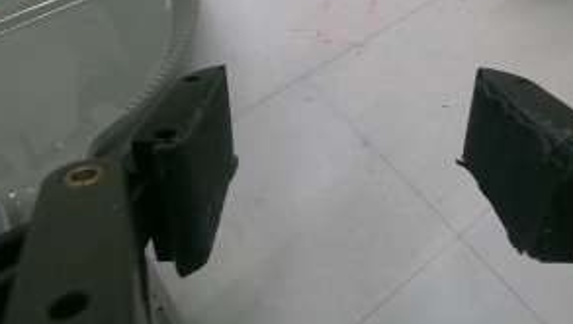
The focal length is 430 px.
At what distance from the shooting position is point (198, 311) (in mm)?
146

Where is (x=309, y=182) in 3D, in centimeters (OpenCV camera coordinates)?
(0.9, 0.8, 16.5)

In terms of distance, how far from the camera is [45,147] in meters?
0.180

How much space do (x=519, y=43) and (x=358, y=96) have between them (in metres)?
0.085

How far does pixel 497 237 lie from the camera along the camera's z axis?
149 mm

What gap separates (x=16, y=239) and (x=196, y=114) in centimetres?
3.7

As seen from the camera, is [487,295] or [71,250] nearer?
[71,250]

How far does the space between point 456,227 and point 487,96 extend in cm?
7.1

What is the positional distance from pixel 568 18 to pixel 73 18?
0.245 m

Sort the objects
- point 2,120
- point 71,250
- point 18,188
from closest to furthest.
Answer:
1. point 71,250
2. point 18,188
3. point 2,120

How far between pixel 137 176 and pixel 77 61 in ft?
0.468

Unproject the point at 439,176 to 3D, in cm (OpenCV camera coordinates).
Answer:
(6.0, 0.6, 16.2)

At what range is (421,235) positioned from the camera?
0.152 m

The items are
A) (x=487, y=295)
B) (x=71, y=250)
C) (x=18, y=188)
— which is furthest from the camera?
(x=18, y=188)

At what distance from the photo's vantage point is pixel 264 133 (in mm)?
176

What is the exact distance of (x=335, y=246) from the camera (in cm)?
15.2

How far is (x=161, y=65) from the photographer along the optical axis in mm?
191

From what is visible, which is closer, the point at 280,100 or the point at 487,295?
the point at 487,295

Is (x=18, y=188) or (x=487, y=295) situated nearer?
(x=487, y=295)

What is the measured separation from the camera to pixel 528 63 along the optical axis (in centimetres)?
18.5

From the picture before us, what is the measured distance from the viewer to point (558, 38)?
191 millimetres

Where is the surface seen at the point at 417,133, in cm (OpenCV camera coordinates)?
(5.4, -1.2, 17.2)

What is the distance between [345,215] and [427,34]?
102 millimetres
